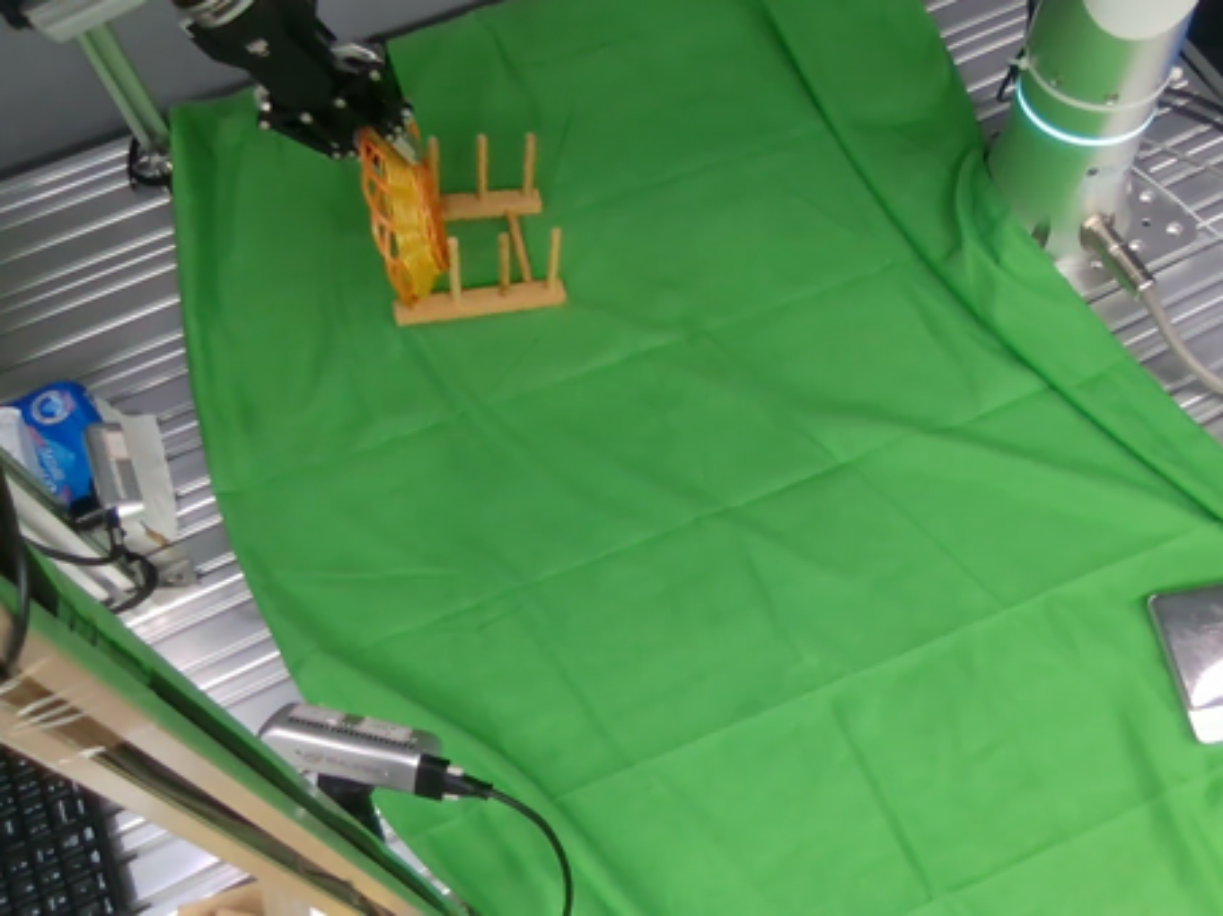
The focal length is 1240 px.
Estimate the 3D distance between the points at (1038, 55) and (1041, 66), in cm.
0.9
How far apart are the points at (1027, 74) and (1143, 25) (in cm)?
13.0
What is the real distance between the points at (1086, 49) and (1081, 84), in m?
0.037
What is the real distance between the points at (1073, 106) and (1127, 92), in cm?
4.5
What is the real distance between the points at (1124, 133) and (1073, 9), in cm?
14.5
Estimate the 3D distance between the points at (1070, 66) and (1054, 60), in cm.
1.6
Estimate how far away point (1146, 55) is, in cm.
99.1
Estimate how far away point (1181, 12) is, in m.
0.954
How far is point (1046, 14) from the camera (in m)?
1.013
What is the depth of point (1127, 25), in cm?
96.0
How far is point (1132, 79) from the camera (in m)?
1.013
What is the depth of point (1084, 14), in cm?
96.7
